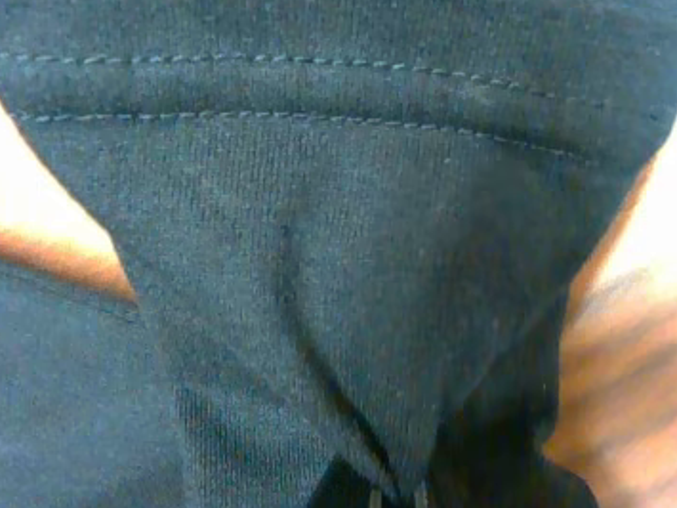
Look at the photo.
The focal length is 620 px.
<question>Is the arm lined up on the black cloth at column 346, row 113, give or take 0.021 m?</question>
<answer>No.</answer>
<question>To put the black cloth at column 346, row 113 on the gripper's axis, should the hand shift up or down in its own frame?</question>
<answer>Up.</answer>
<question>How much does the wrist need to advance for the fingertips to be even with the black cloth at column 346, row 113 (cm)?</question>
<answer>5.3 cm.</answer>
